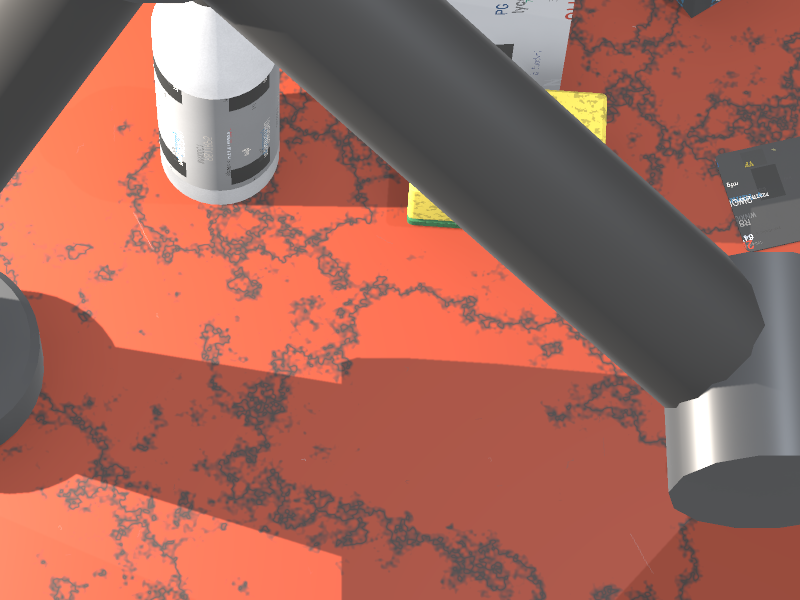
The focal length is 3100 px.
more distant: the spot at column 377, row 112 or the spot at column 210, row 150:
the spot at column 210, row 150
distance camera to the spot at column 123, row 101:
151 centimeters
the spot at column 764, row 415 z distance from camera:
107 centimeters
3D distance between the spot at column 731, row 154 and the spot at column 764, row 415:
45 centimeters
